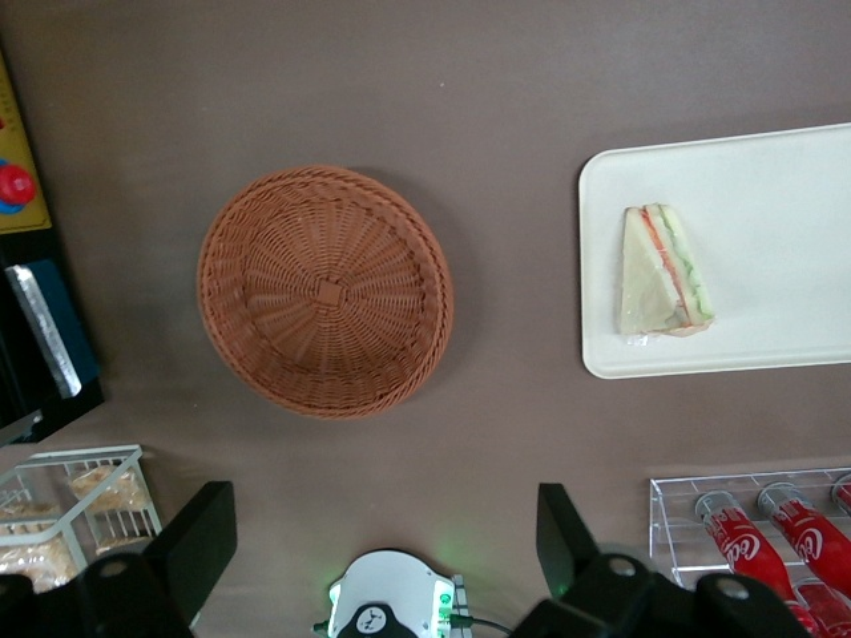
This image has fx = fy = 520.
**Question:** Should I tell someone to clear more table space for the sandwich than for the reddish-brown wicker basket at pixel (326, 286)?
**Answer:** no

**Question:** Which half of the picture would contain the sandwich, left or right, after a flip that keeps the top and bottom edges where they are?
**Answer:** left

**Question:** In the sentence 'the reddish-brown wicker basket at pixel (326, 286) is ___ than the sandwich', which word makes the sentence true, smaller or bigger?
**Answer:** bigger

